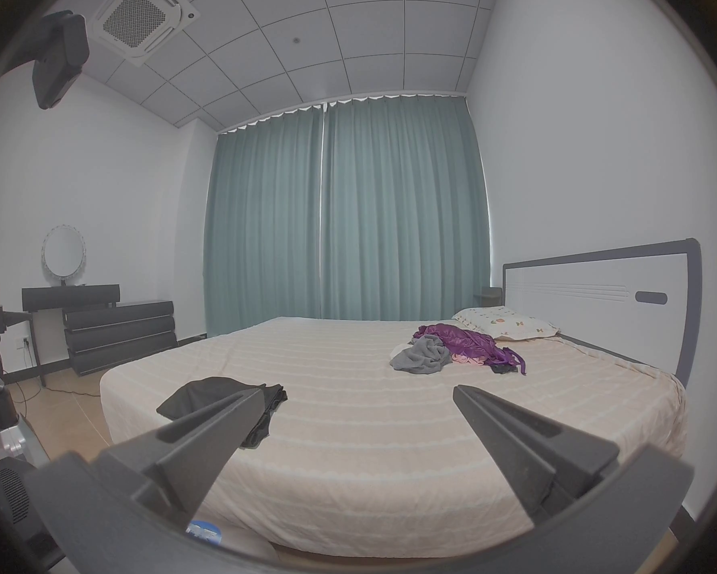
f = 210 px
**Where along the depth axis is point column 249, row 257, counting from the camera (feet)? Tell me briefly.**
Approximately 7.2ft.

**I'd like to know the distance between point column 249, row 257 and point column 333, row 446. Use feet. Answer in a sentence.**
It comes to 7.5ft.

**Which has more distance from the camera: point column 333, row 446 or point column 245, row 199? Answer in a sentence.**
That's point column 245, row 199.

**Which one is farther, camera-wise: point column 300, row 454 or point column 484, row 208? Answer in a sentence.**
I'd go with point column 484, row 208.

